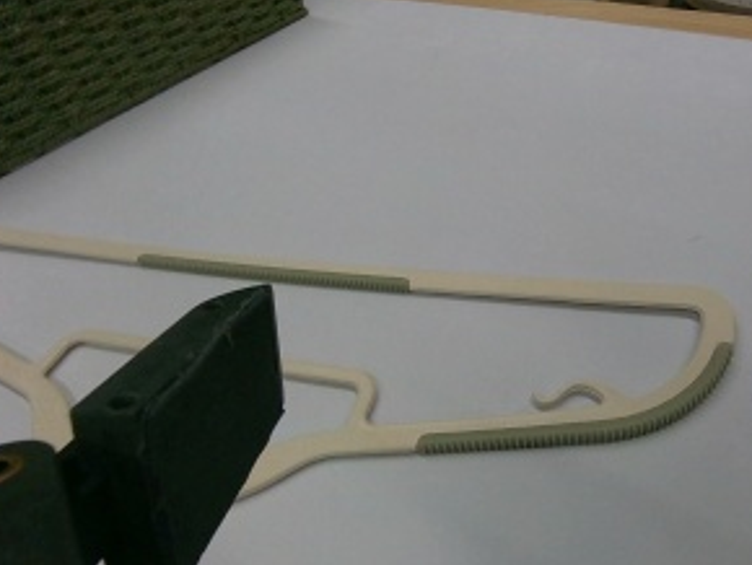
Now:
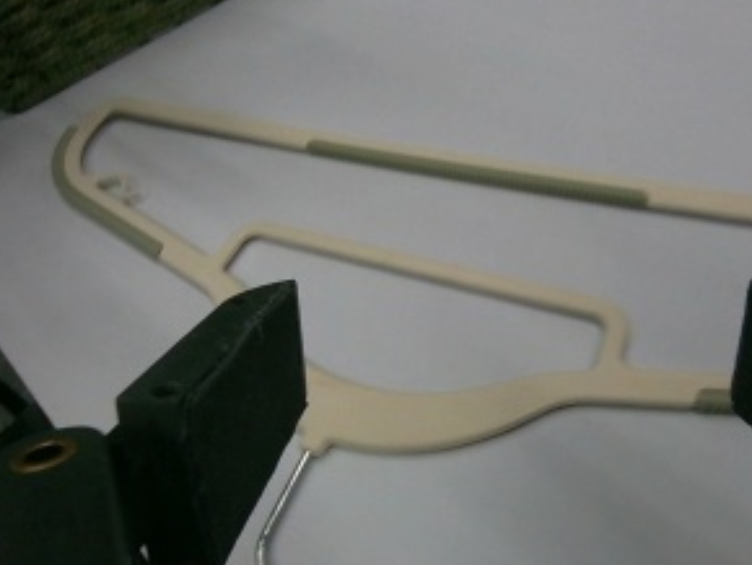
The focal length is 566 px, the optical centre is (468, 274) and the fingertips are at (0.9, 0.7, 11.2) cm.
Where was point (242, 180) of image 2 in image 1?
[73, 294]
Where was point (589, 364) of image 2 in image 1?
[341, 424]
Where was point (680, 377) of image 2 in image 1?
[409, 427]
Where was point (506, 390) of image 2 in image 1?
[271, 452]
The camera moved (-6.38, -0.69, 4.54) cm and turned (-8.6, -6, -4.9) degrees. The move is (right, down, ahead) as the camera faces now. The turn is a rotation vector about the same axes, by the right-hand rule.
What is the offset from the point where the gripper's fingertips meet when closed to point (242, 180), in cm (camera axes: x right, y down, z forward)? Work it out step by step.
Same point in image 1: (73, 294)
Lens distortion: small
Without the rotation = (73, 294) rotated by (8.6, 6, 4.9) degrees = (155, 181)
Shift in x = 155 - 242 = -87 px
Pixels from centre = 155 - 468 = -313 px
Depth = (focal length · move right - pixels from centre · move ahead) / shift = (566 · (-6.38) - (-313) · 4.54) / (-87) = (-3611.08 - (-1421.02)) / (-87) = -2190.06 / (-87) = 25.2 cm
Right of the camera = (x - centre x) · depth / focal length = (242 - 468) · 25.2 / 566 = -10.1 cm
Down from the camera = (y - centre y) · depth / focal length = (180 - 274) · 25.2 / 566 = -4.2 cm
Offset = (right, down, depth) - fingertips = (-10.1, -4.2, 25.2) - (0.9, 0.7, 11.2) = (-11.0, -4.9, 14.0) cm
Would closing now pinch that exact spot? no
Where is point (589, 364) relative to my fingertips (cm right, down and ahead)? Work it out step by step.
Same point in image 1: (341, 424)
Lens distortion: small
Without the rotation = (341, 424) rotated by (8.6, 6, 4.9) degrees = (396, 326)
Shift in x = 396 - 589 = -193 px
Pixels from centre = 396 - 468 = -72 px
Depth = (focal length · move right - pixels from centre · move ahead) / shift = (566 · (-6.38) - (-72) · 4.54) / (-193) = (-3611.08 - (-326.88)) / (-193) = -3284.2 / (-193) = 17.0 cm
Right of the camera = (x - centre x) · depth / focal length = (589 - 468) · 17.0 / 566 = 3.6 cm
Down from the camera = (y - centre y) · depth / focal length = (364 - 274) · 17.0 / 566 = 2.7 cm
Offset = (right, down, depth) - fingertips = (3.6, 2.7, 17.0) - (0.9, 0.7, 11.2) = (2.7, 2.0, 5.8) cm
Would closing now pinch that exact spot? no
